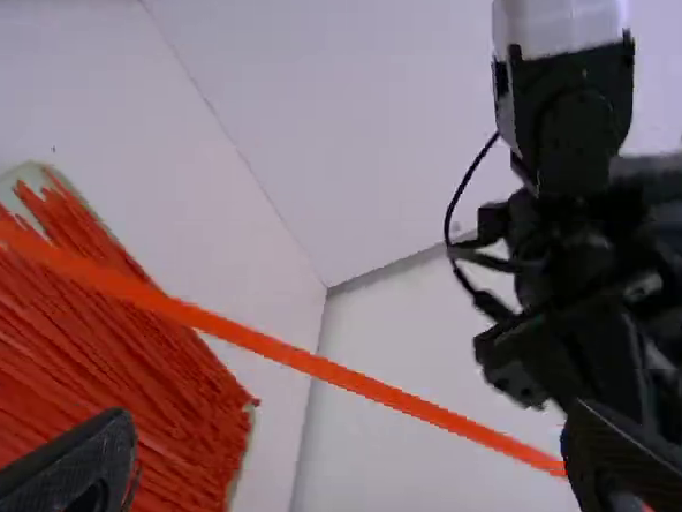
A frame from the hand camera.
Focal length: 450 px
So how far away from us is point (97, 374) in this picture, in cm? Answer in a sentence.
Seen from the camera, point (97, 374) lies at a depth of 38.3 centimeters.
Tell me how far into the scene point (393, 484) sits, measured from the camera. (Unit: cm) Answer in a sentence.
The z-distance from the camera to point (393, 484) is 56.9 centimeters.
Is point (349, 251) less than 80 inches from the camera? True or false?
true
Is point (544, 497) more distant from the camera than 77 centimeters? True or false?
false
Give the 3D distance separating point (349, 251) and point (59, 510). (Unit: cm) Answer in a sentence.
Measured in 3D, the distance from point (349, 251) to point (59, 510) is 86.4 centimeters.
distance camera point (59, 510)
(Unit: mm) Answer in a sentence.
The range from the camera to point (59, 510) is 71 millimeters.
